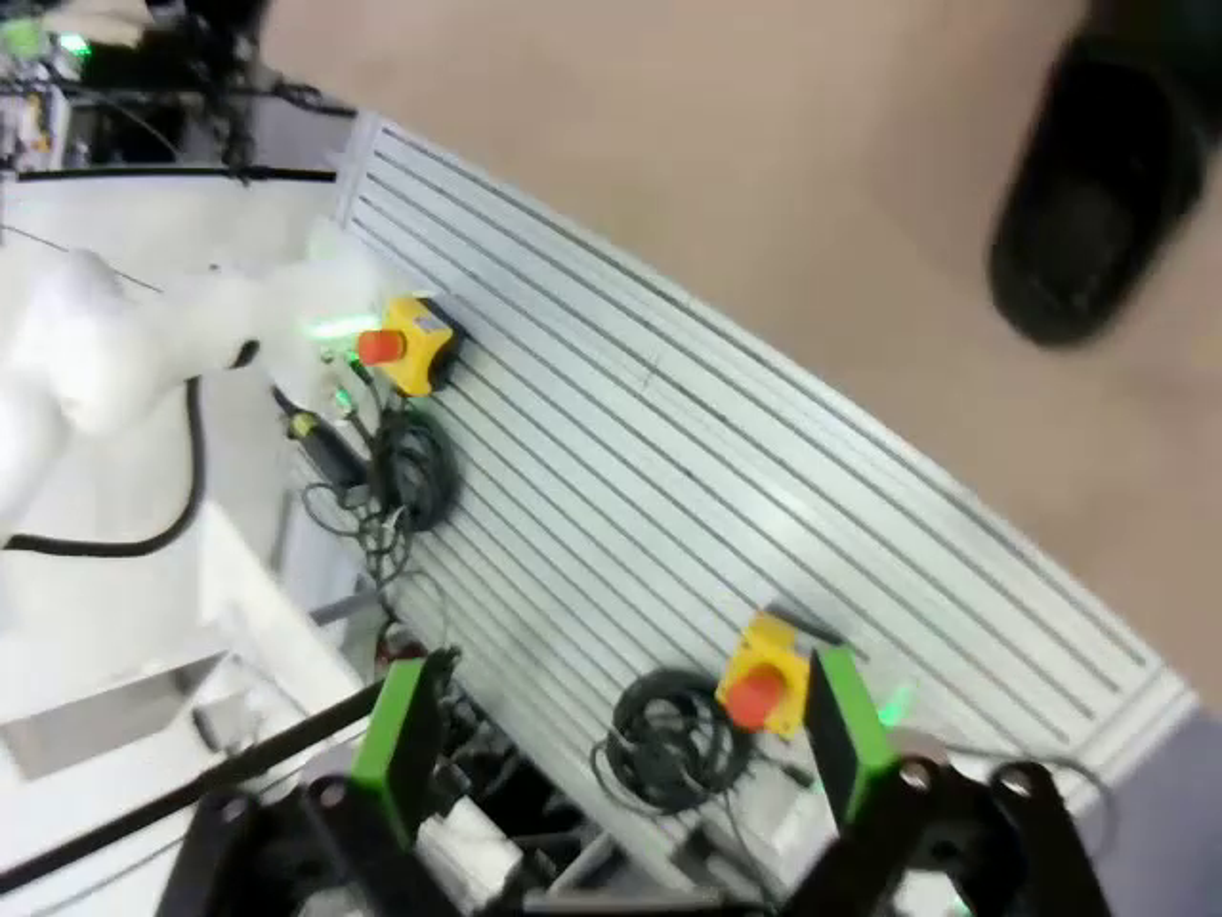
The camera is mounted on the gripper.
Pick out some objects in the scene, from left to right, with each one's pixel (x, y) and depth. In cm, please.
- coiled black cable: [413, 474]; 78.4 cm
- coiled black cable: [673, 749]; 63.4 cm

